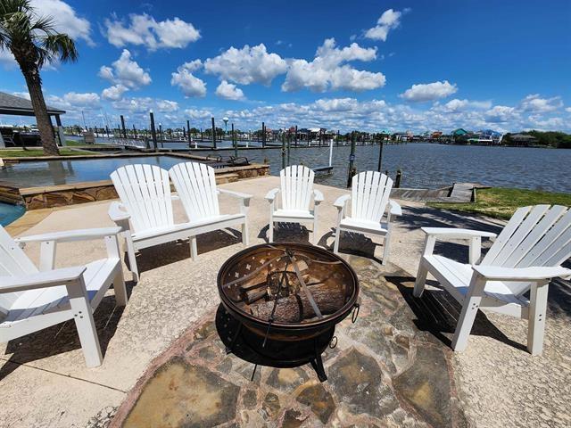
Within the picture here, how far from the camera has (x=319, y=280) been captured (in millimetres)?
1970

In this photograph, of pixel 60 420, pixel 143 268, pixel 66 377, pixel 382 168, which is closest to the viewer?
pixel 60 420

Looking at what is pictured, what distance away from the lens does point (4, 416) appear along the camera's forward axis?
125cm

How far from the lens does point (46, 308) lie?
144 cm

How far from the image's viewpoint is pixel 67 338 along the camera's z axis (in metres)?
1.75

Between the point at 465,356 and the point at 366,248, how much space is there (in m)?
1.69

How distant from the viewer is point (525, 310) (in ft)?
5.49

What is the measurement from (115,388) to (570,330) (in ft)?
10.8

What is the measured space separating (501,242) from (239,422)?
235cm

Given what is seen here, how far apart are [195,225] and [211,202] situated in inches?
21.2

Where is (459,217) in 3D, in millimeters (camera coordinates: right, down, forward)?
(3272, 59, 4574)

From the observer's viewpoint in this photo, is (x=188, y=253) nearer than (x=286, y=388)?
No

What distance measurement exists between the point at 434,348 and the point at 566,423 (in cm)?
63

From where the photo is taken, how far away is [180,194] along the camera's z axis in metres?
3.01

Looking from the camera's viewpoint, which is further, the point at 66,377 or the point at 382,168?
the point at 382,168

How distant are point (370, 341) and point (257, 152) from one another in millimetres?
27975

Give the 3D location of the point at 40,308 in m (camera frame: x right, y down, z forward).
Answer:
(-1.46, 0.56, 1.44)

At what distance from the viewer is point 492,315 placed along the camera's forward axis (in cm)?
212

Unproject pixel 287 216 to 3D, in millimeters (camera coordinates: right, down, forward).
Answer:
(30, 30, 3230)

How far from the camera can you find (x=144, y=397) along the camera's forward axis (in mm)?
1331

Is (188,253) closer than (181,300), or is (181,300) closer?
(181,300)

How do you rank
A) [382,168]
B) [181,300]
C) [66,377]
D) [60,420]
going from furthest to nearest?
[382,168] → [181,300] → [66,377] → [60,420]

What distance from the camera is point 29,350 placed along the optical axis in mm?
1645
